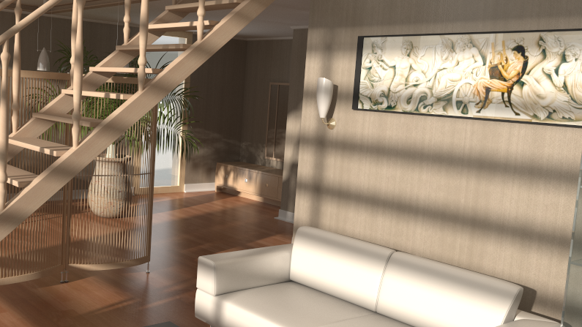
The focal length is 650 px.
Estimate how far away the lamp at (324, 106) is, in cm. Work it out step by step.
Opposite edges: (325, 77), (328, 128)
Physical size ~ 35.2 cm
Size in pixels = sqrt((328 - 325)**2 + (128 - 77)**2) = 51 px
Distance from the camera = focal length * physical size / size in pixels = 650 * 35.2 / 51 = 448.6 cm
